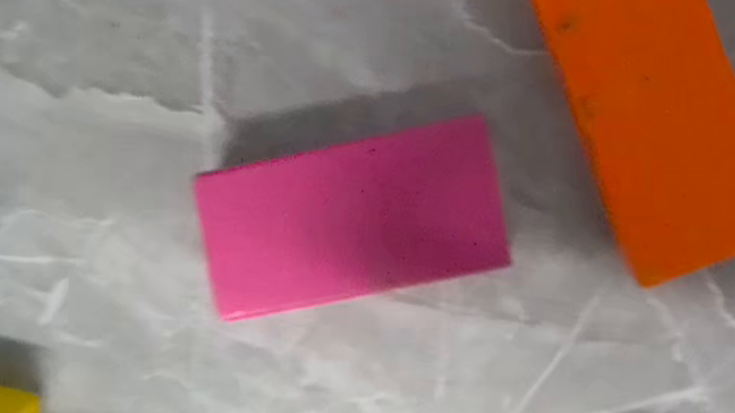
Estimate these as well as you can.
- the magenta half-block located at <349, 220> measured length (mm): 59
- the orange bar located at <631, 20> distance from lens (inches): 5.3
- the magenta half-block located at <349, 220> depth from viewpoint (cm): 14.2
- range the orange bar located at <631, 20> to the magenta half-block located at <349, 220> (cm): 6.4
